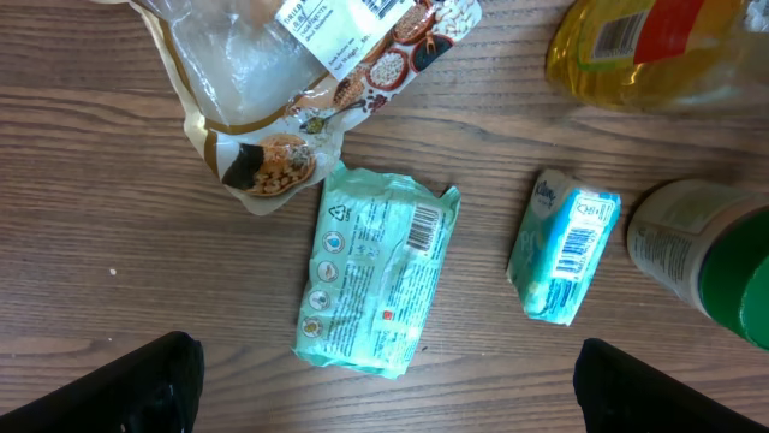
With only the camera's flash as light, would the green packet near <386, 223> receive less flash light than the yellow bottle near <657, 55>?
yes
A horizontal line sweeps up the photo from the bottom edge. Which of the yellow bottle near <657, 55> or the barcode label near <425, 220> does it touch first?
the barcode label
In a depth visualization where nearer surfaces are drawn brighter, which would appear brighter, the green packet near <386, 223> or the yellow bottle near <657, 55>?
the yellow bottle
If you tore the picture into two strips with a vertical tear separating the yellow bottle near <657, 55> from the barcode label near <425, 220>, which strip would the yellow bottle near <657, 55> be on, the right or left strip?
right
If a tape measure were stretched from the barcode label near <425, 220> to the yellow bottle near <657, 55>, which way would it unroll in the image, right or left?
right
